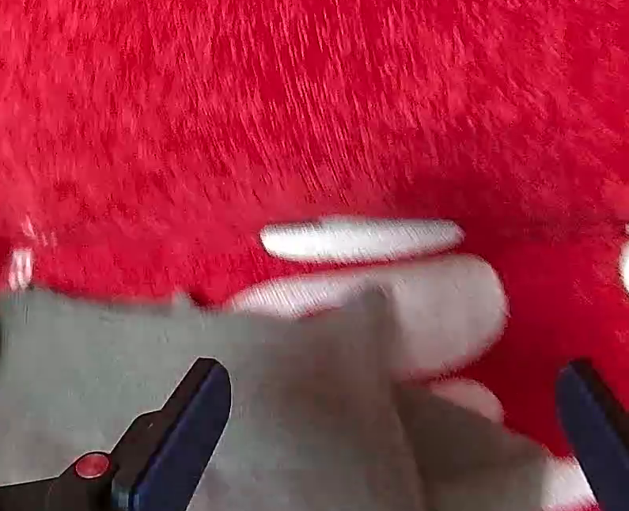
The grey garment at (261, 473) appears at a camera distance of 190 mm.
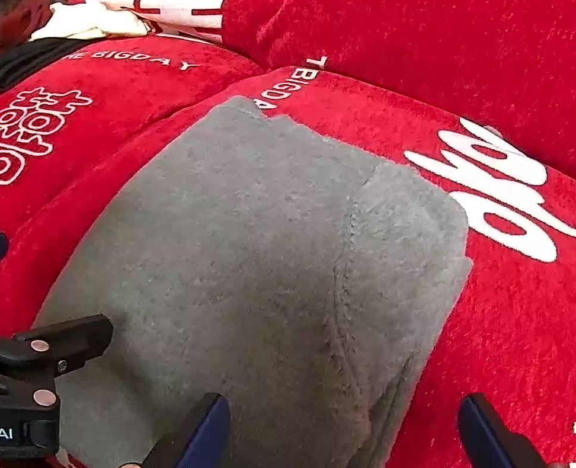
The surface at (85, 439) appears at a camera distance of 142 mm.
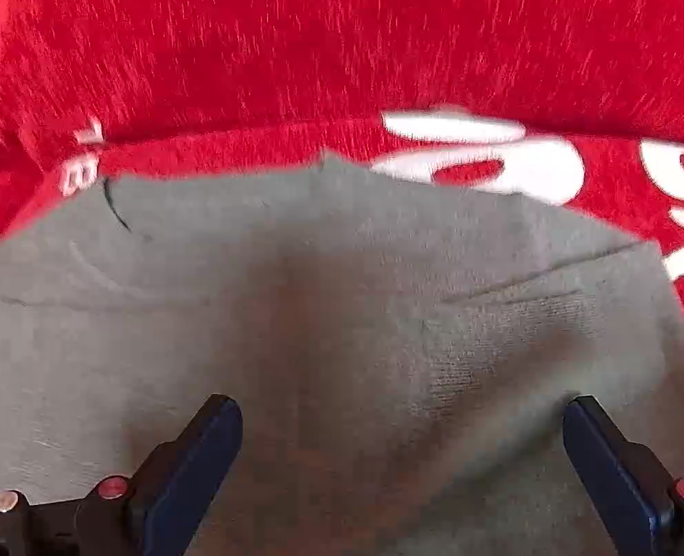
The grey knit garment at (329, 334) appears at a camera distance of 169 mm.
